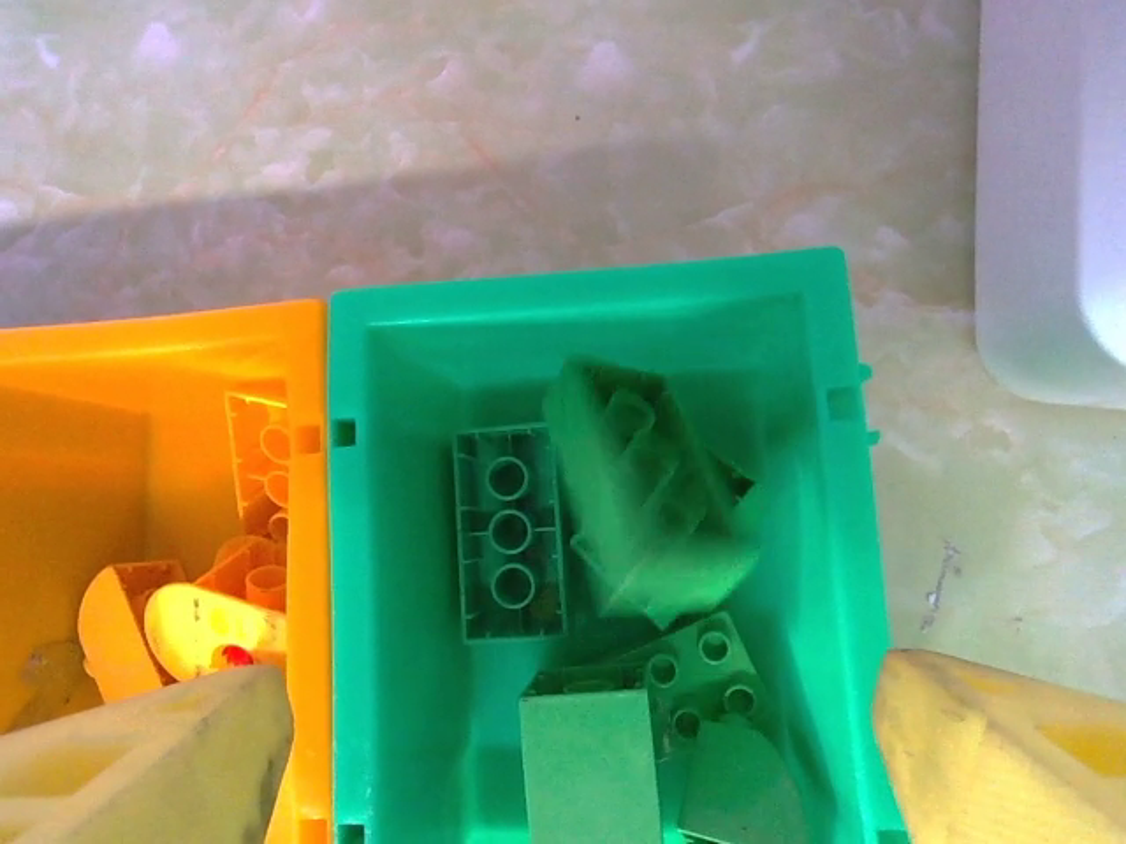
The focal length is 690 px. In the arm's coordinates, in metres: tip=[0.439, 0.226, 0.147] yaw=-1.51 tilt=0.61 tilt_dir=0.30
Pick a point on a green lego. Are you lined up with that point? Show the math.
Green lego: at (505, 487)
Going straight down, the gripper lands at: (643, 601)
Gap right in the image ≈ -0.040 m
Gap up in the image ≈ 0.035 m
Image right, in the arm's axes = (cos(yaw), sin(yaw)) = (cos(-1.51), sin(-1.51)) = (0.061, -0.998)
Image up, in the arm's axes = (-sin(yaw), cos(yaw)) = (0.998, 0.061)
Move = gap right × image right + gap up × image up = -0.040 × (0.061, -0.998) + 0.035 × (0.998, 0.061) = (0.032, 0.042) m
New position = tip + move = (0.439, 0.226) + (0.032, 0.042) = (0.471, 0.268) m
Length of the move = √(0.032² + 0.042²) = 0.053 m
Lined up (within 0.02 m)? 0.053 ≥ 0.02, so no
